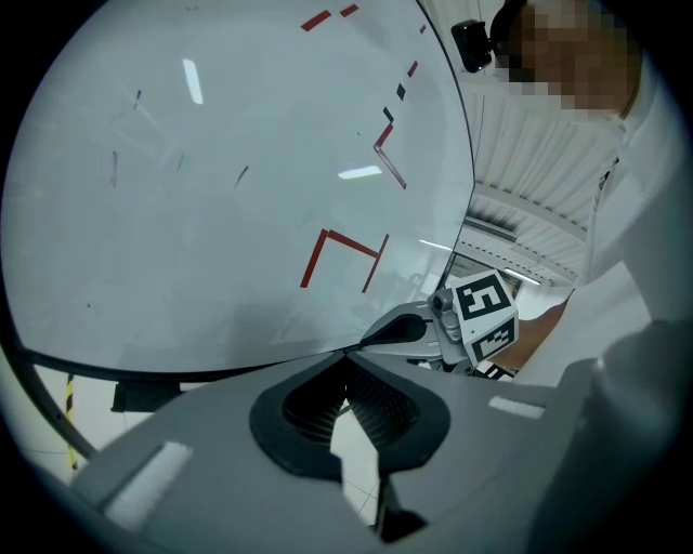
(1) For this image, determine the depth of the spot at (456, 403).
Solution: It's roughly 4.1 cm from the lens.
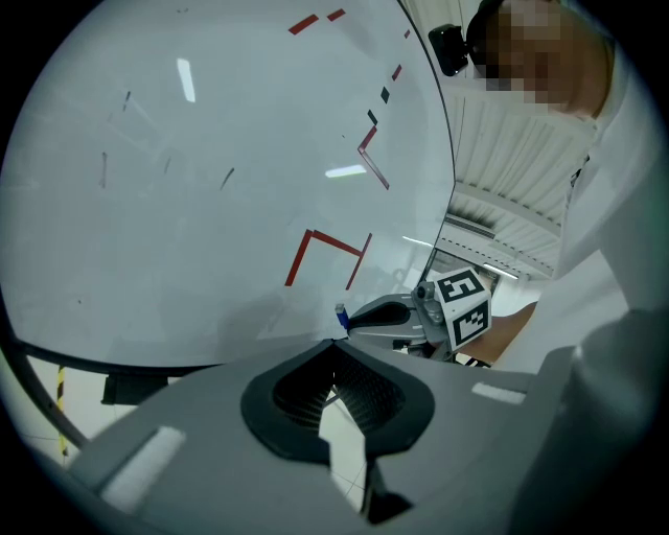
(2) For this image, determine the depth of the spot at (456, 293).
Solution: It's roughly 16.9 cm from the lens.
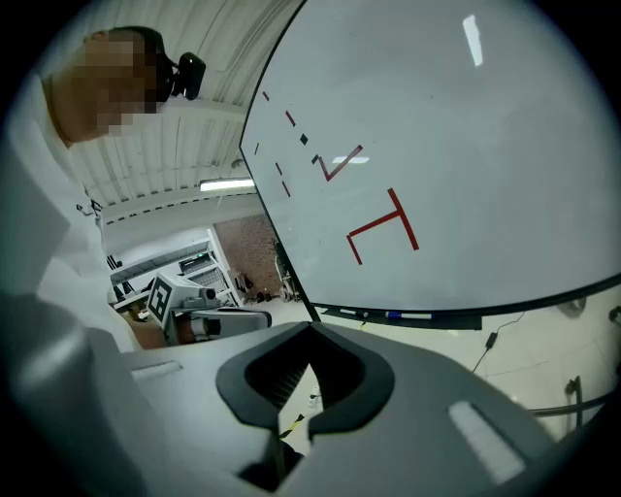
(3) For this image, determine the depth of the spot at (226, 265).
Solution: It's roughly 588.6 cm from the lens.
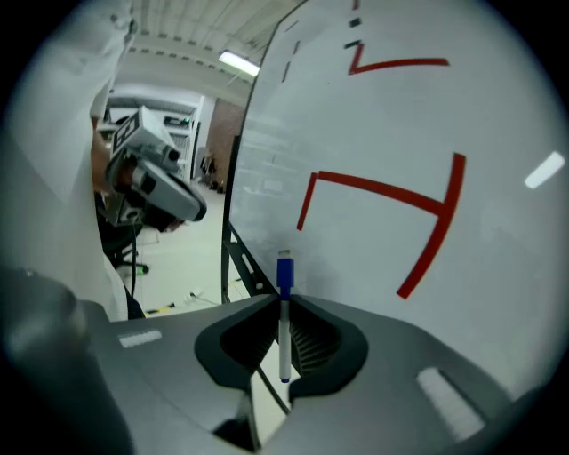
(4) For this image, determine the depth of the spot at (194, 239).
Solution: It's roughly 169.3 cm from the lens.
